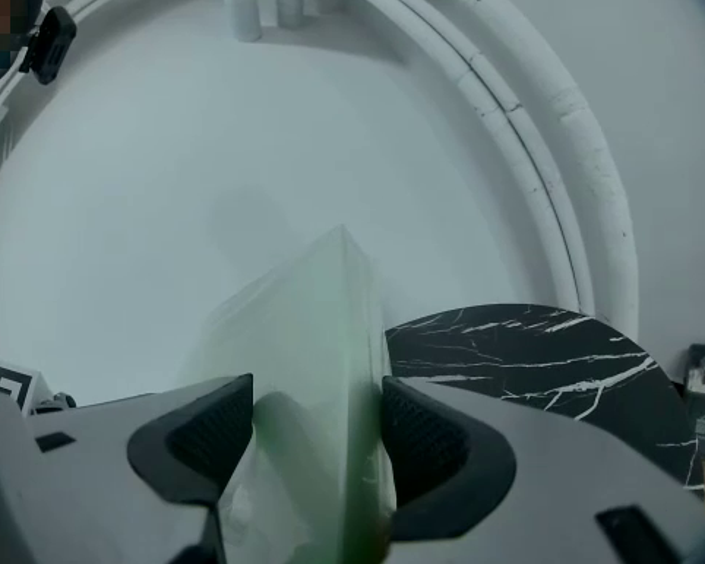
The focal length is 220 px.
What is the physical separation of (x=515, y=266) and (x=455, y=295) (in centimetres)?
32.8

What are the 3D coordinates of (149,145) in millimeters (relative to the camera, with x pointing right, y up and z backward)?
(-680, 479, -488)

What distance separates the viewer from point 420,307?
73.2cm

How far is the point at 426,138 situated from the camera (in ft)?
2.35

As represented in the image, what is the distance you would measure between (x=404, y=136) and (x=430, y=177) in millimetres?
172

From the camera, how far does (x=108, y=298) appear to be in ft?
1.57

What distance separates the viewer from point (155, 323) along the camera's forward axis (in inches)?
20.92

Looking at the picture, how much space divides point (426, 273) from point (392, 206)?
0.25m

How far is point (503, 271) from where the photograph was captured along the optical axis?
32.27 inches

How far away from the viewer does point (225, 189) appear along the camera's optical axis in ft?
1.87

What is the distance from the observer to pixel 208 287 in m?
0.57

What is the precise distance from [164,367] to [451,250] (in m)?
1.05

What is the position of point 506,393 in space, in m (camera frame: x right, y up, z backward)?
(0.219, -0.154, -0.268)

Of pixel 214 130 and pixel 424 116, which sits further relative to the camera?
pixel 424 116

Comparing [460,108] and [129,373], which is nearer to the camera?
[129,373]

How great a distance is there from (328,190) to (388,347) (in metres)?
0.49

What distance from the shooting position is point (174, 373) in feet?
1.81

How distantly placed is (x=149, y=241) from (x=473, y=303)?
3.715ft

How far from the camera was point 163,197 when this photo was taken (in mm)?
519

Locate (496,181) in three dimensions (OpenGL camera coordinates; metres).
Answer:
(0.551, 0.365, -0.734)

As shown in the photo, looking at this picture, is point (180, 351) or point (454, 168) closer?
point (180, 351)
